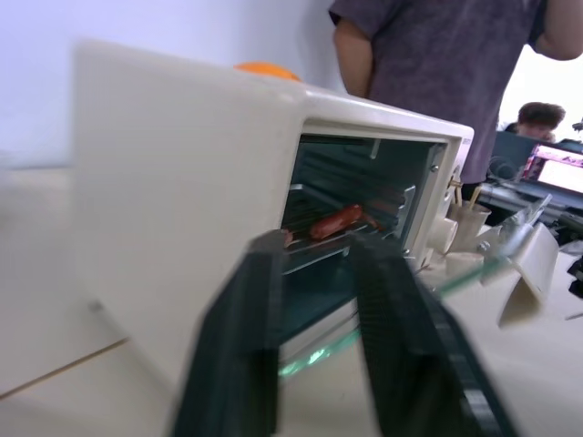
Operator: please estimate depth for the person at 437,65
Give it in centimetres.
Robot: 80.4 cm
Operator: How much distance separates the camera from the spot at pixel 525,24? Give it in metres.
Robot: 0.802 m
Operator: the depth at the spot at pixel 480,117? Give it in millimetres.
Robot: 845 mm
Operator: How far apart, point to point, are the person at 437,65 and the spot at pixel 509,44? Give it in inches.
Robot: 6.9 in
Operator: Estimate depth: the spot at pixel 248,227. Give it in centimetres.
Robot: 13.7 cm
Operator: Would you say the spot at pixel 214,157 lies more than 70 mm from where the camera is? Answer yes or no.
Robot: Yes
